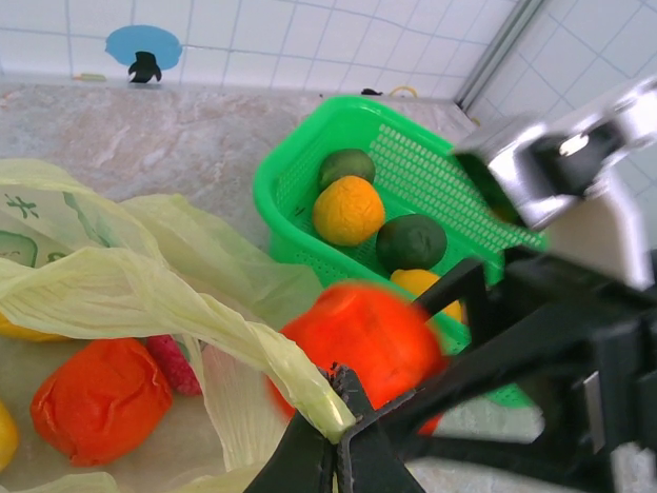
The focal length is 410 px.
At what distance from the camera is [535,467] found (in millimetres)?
140

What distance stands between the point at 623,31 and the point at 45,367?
0.863 metres

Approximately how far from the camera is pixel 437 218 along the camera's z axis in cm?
53.8

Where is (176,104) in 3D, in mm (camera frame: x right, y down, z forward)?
(-191, -178, 517)

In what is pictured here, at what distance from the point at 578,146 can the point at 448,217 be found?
1.316 ft

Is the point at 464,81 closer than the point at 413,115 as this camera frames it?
No

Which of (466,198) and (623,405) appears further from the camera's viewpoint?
(466,198)

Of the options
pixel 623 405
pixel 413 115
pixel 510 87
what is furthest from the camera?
pixel 510 87

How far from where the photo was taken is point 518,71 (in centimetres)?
79.0

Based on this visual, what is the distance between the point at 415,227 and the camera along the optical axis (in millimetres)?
428

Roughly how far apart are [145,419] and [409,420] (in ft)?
0.586

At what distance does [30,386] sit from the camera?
272 mm

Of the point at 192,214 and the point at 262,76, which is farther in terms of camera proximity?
the point at 262,76

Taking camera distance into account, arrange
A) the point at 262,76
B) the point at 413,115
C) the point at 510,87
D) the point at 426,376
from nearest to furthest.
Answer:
the point at 426,376
the point at 262,76
the point at 413,115
the point at 510,87

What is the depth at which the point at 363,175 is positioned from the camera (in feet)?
1.538

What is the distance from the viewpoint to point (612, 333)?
123mm

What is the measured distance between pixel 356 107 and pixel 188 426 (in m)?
0.369

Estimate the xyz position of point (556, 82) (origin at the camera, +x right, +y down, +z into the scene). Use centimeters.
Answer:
(40.9, -29.4, 73.8)

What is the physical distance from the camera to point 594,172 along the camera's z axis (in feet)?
0.462

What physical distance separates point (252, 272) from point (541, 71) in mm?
707

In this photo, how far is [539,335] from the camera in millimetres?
135

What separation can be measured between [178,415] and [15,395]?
0.343 feet

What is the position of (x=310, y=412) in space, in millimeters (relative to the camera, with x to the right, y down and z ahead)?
(-3, 29, 71)
